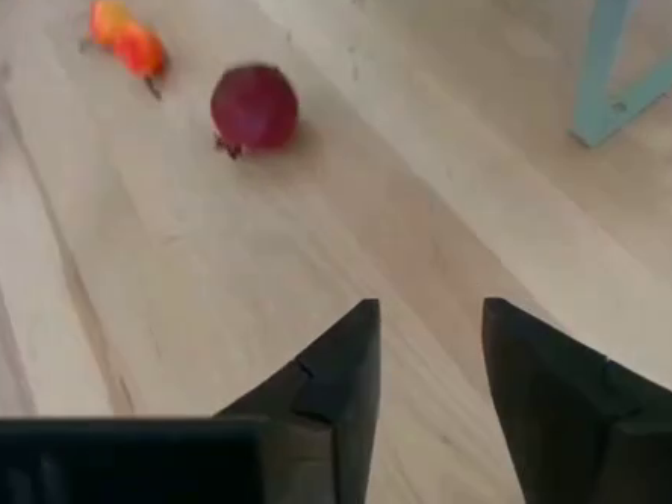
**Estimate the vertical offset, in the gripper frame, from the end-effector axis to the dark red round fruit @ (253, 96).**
up: 3.3 cm

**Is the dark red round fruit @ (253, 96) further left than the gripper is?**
yes

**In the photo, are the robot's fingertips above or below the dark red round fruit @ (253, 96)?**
below

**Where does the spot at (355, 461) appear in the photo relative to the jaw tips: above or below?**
below

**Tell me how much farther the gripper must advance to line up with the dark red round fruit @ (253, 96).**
17.4 cm

